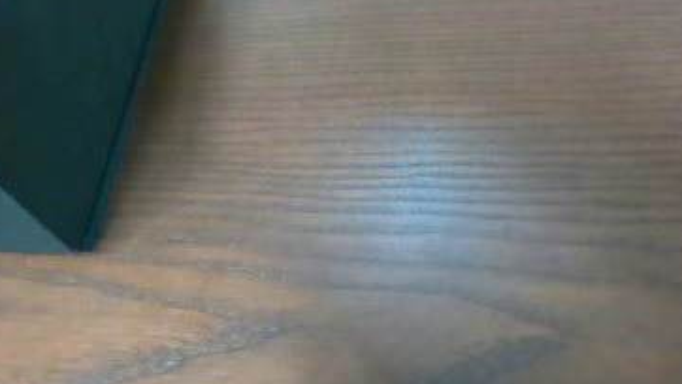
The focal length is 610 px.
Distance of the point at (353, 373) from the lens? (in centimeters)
18.1 cm or so.
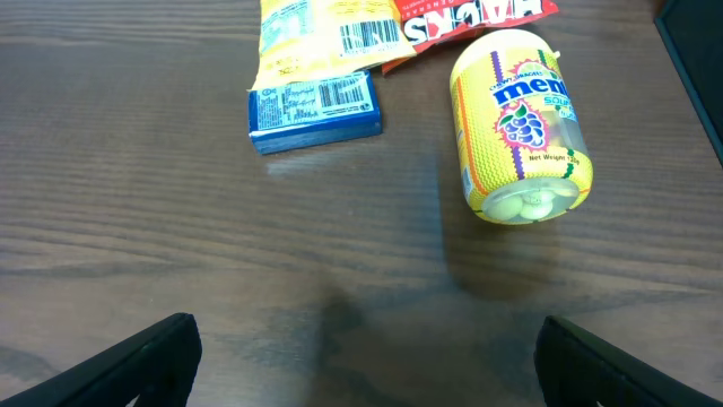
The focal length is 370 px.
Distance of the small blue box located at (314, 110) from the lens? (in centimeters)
21.5 cm or so.
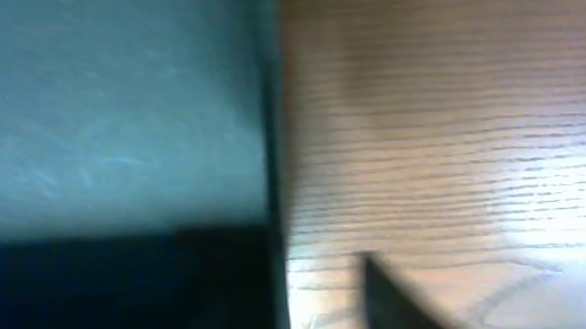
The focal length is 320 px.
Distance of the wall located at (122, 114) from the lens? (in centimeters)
12.0 cm or so.
